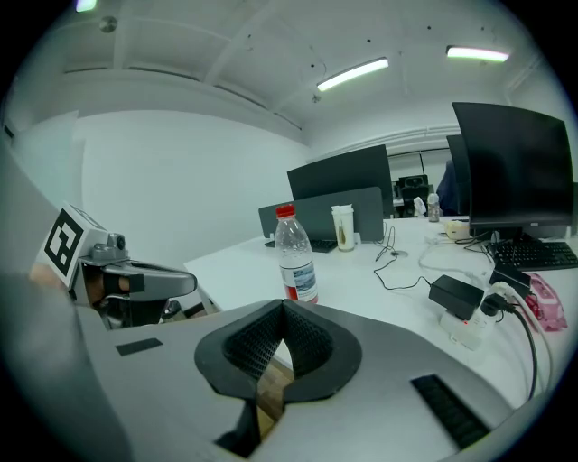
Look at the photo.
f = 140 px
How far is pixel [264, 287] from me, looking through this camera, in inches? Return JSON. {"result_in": 16.1}
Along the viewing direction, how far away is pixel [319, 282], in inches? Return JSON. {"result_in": 15.0}
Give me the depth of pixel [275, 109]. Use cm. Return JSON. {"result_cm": 240.6}
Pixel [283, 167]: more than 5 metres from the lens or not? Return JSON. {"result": false}
